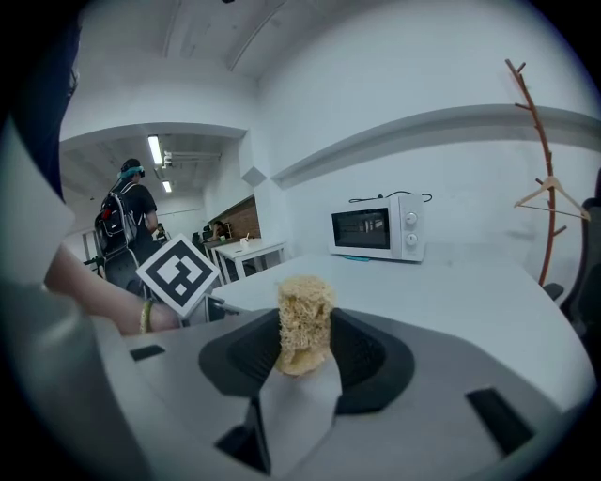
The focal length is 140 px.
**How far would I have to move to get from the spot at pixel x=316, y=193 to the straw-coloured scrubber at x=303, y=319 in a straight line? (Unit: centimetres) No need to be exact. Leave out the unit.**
133

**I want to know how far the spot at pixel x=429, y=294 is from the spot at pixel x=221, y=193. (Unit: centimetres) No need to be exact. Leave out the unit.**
403

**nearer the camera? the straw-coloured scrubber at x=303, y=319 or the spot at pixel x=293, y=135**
straw-coloured scrubber at x=303, y=319

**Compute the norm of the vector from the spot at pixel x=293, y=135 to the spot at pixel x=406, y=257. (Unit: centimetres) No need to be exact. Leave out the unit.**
136

